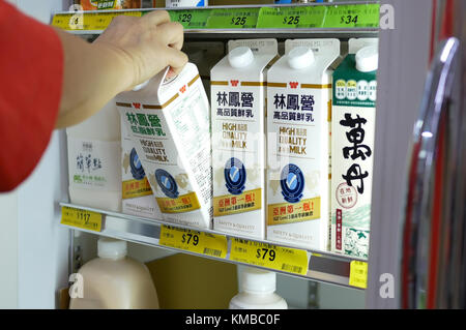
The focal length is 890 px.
**longest dimension the yellow price tag at [269, 256]**
0.089 m

**longest dimension the white milk carton at [352, 147]**
0.231 m

**Teleop here, how wide is the plastic milk jug at [113, 281] so I can set the jaws?**
0.107 m

**Which lies at a shorter distance from the camera: the white milk carton at [352, 147] or the plastic milk jug at [113, 281]?**
the white milk carton

**Give me the depth of the yellow price tag at [269, 256].**
1.021 m

